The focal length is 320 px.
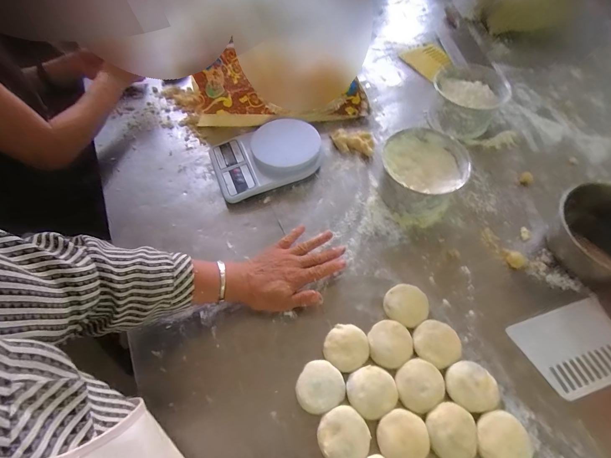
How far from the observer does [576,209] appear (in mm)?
563

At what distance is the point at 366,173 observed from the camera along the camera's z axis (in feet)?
2.171

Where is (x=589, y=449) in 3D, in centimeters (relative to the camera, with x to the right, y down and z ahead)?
(37.1, 28.8, 42.3)

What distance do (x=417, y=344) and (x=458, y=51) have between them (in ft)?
2.724

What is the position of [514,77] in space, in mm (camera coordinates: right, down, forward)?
(523, -379, 811)

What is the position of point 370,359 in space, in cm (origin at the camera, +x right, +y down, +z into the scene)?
(9.5, 19.0, 47.2)

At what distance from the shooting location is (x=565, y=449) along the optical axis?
1.390ft

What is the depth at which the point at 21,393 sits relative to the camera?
20.5 centimetres

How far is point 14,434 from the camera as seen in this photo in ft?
0.625

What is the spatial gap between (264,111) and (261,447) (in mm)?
621

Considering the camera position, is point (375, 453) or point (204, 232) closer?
point (375, 453)

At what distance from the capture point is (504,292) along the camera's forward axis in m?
0.537

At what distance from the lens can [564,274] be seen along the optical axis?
1.810 ft

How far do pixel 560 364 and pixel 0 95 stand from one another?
1019 millimetres

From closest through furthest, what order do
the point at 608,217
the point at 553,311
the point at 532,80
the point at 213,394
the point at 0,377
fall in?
the point at 0,377, the point at 213,394, the point at 553,311, the point at 608,217, the point at 532,80

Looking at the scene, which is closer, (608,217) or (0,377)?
(0,377)

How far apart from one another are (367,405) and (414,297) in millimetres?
173

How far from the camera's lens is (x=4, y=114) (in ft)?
1.997

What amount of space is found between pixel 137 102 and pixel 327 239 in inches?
23.99

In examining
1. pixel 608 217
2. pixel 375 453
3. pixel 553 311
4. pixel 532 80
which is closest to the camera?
pixel 375 453

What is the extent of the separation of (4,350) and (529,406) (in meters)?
0.584

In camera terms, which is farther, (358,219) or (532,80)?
(532,80)

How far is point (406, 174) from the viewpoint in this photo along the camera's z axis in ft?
1.974
